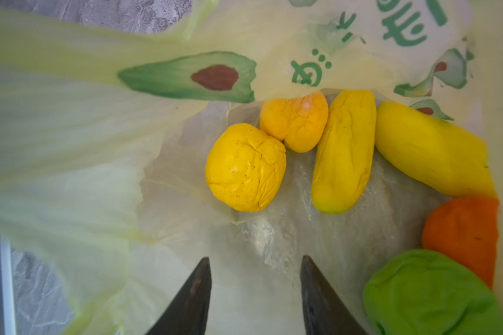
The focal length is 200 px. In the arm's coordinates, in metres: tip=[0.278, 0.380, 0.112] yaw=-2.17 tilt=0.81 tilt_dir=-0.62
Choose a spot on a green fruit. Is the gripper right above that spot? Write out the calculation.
Green fruit: pixel (426, 294)
Spot straight below the gripper: (250, 248)
Offset right in the picture ≈ 0.116 m
Offset up in the picture ≈ -0.023 m
Picture right, in the arm's axes = (cos(yaw), sin(yaw)) = (cos(-2.17), sin(-2.17)) = (-0.564, -0.826)
Picture up, in the arm's axes = (-sin(yaw), cos(yaw)) = (0.826, -0.564)
Move = offset right × picture right + offset up × picture up = 0.116 × (-0.564, -0.826) + (-0.023) × (0.826, -0.564) = (-0.084, -0.083) m
Goal = tip + move = (0.278, 0.380) + (-0.084, -0.083) = (0.194, 0.297) m
Length of the move = √((-0.084)² + (-0.083)²) = 0.118 m
Lined up (within 0.02 m)? 0.118 ≥ 0.02, so no
